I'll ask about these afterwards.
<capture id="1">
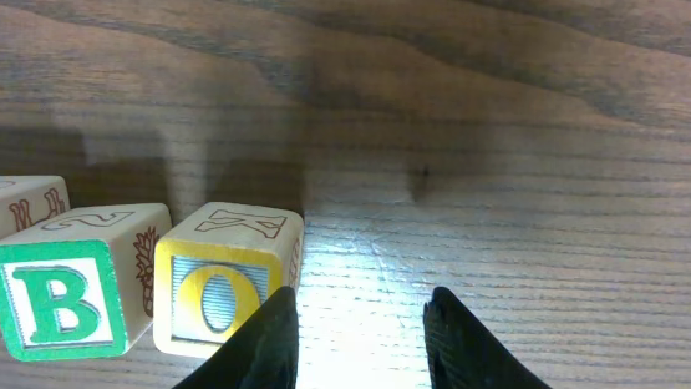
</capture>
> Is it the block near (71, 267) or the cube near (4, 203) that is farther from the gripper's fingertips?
The cube
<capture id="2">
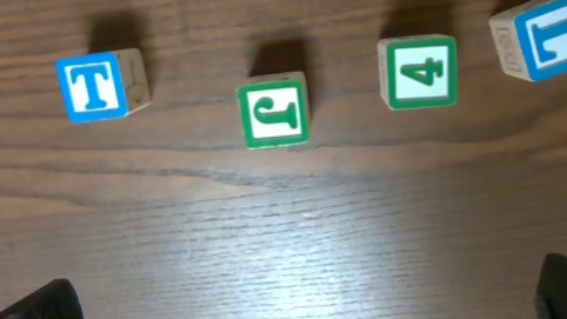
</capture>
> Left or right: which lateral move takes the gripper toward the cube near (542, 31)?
Right
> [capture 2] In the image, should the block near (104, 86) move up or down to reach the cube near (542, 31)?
Up
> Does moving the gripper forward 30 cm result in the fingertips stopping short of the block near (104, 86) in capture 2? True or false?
False
